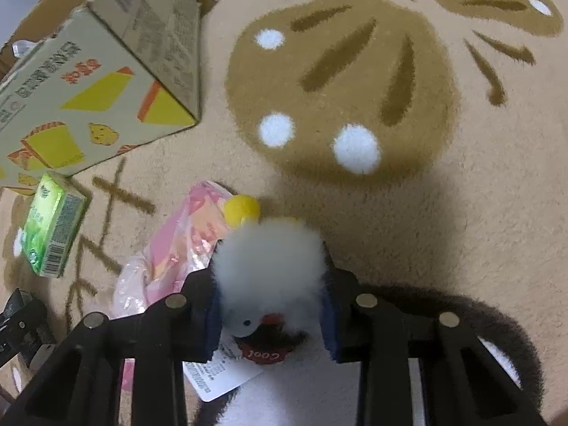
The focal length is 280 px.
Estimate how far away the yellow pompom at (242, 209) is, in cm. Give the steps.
True size ≈ 1.7 cm
Edge pixels: (223, 216), (259, 203)
Apparent size = √((259 - 223)² + (216 - 203)²) = 38 px
Distance = focal length × true size / apparent size = 280 × 1.7 / 38 = 12.5 cm
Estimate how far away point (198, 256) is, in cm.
12.2
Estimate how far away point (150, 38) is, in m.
0.133
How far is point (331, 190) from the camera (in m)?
0.136
